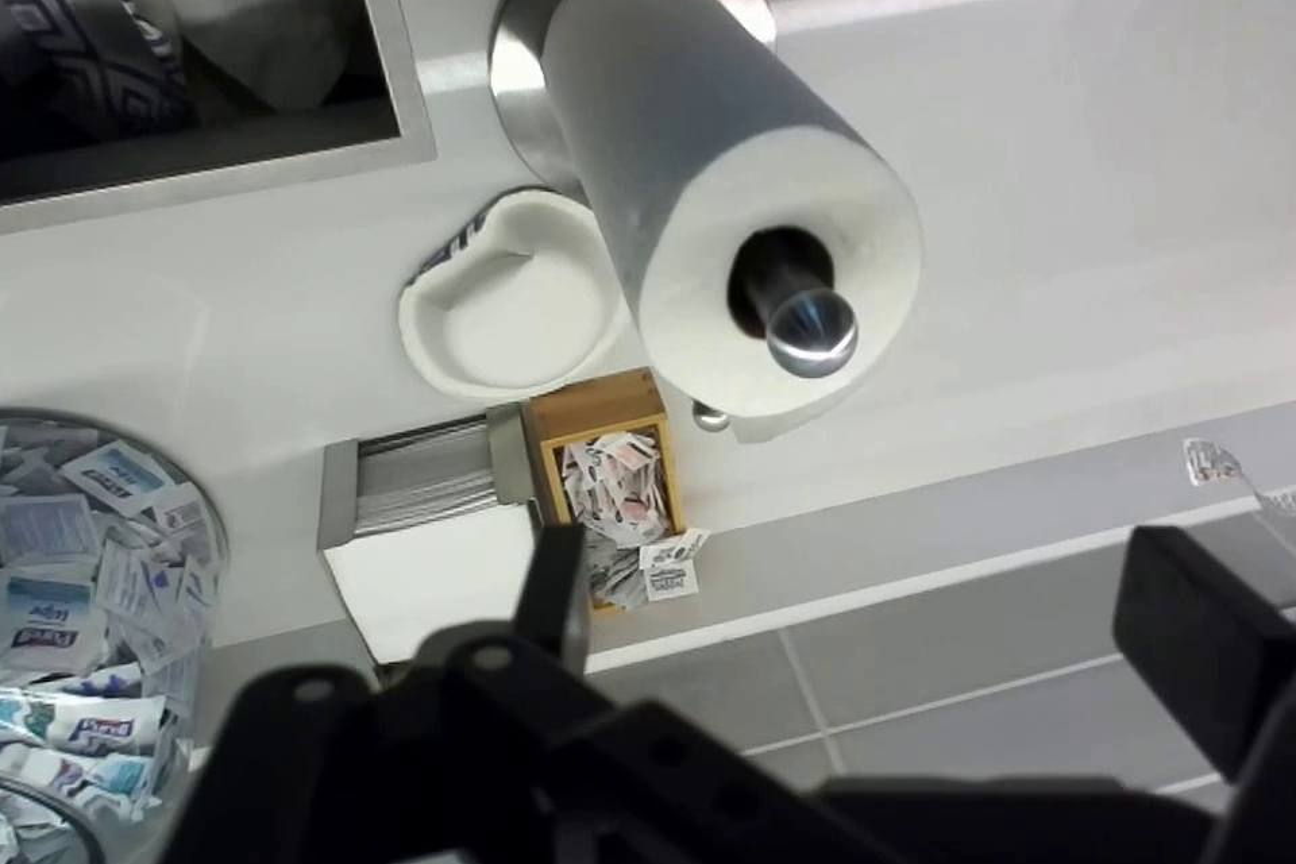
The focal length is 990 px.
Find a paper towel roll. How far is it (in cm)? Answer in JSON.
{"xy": [716, 153], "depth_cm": 33.3}
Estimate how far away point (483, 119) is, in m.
0.587
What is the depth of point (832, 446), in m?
0.803
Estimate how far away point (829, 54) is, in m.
0.613
